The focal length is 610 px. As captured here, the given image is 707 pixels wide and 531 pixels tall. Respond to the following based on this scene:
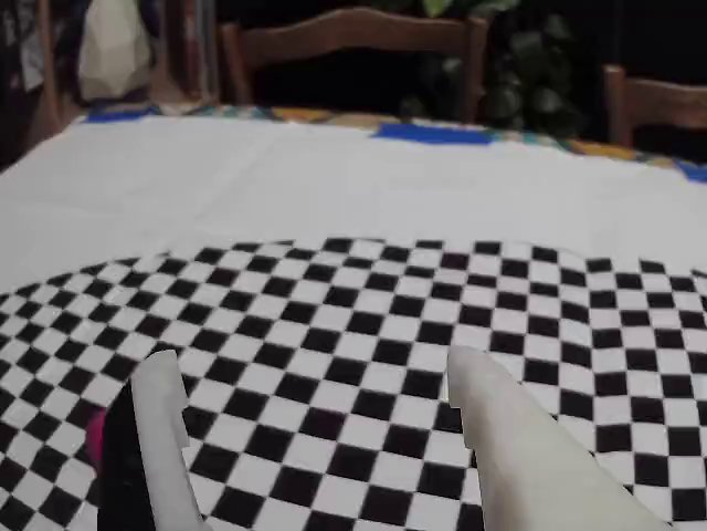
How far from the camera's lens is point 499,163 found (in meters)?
0.54

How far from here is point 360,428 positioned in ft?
0.91

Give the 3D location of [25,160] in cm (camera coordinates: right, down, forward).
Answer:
(-42.0, -11.4, 55.3)

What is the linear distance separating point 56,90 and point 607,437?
124.9 centimetres

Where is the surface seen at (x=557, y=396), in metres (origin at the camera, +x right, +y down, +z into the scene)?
(0.081, 0.068, 0.292)

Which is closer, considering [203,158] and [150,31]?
[203,158]

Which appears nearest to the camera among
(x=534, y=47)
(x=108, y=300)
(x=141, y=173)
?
(x=108, y=300)

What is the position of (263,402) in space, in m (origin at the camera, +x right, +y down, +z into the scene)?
(-0.066, 0.069, 0.287)

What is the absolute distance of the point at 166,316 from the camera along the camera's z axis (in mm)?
340

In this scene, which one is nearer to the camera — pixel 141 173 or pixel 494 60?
pixel 141 173

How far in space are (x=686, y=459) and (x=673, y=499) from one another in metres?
0.03

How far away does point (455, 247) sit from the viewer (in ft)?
1.36

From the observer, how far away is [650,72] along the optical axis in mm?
957

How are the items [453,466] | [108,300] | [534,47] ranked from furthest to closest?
1. [534,47]
2. [108,300]
3. [453,466]

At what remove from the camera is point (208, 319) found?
1.120ft

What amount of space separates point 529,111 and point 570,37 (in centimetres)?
15.3

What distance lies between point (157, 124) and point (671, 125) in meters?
0.59

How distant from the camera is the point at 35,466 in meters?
0.23

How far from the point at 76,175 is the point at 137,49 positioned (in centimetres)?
77.7

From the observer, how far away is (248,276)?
1.245 feet

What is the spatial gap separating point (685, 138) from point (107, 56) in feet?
3.63

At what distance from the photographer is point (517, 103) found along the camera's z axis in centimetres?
93.8

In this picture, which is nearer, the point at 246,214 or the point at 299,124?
the point at 246,214
